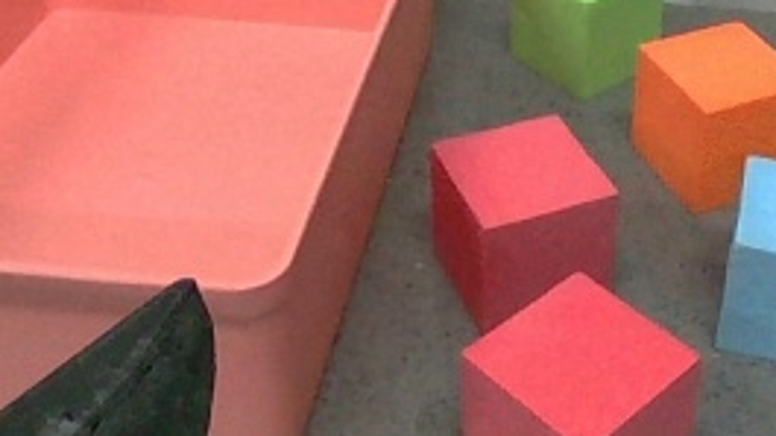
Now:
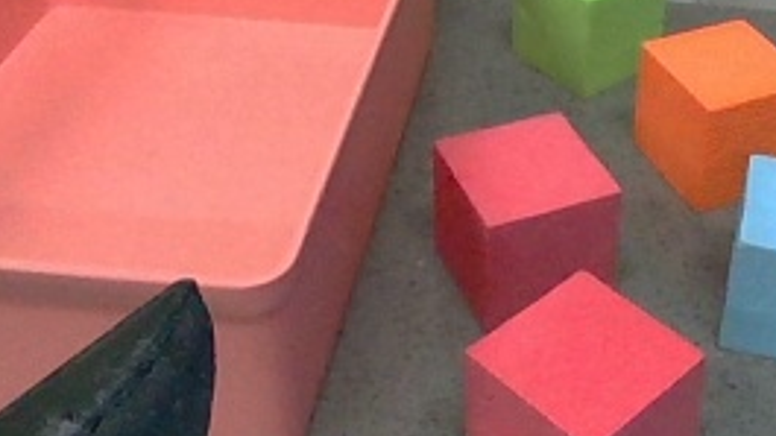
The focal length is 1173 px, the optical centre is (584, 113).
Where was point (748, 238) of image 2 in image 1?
[744, 240]
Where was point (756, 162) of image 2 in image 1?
[753, 164]
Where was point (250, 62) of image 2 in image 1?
[249, 65]
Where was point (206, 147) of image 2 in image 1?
[205, 150]
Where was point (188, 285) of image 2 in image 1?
on the gripper
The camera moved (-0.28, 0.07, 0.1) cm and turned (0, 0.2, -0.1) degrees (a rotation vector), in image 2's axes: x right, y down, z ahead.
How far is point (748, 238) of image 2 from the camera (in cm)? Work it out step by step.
Same point in image 1: (744, 240)
Lens distortion: small
Corrected for the turn = (744, 240) rotated by (0, -0.2, 0.1) degrees = (740, 240)
Disparity in x = 740 - 748 = -8 px, too small to triangulate
Depth by eye ≈ 45.3 cm
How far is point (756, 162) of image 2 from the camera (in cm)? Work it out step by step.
Same point in image 1: (753, 164)
Lens distortion: small
Corrected for the turn = (753, 164) rotated by (0, -0.2, 0.1) degrees = (749, 164)
Disparity in x = 749 - 756 = -7 px, too small to triangulate
Depth by eye ≈ 49.3 cm
